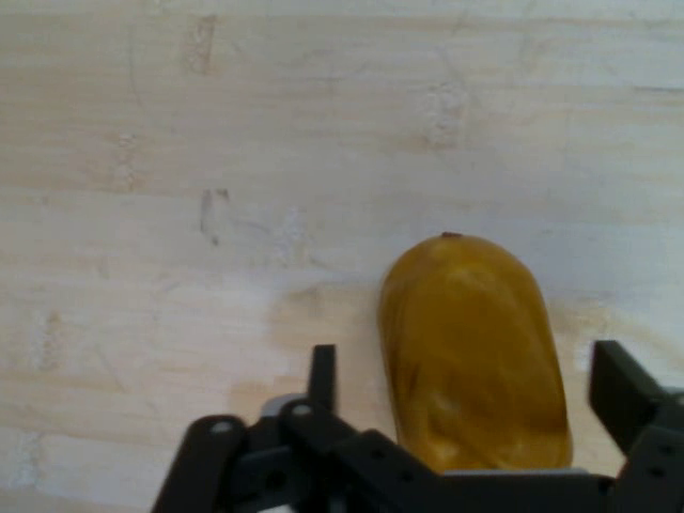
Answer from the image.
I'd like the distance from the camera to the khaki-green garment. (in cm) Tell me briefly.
This photo doesn't show any khaki-green garment.
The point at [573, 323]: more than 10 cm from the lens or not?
yes
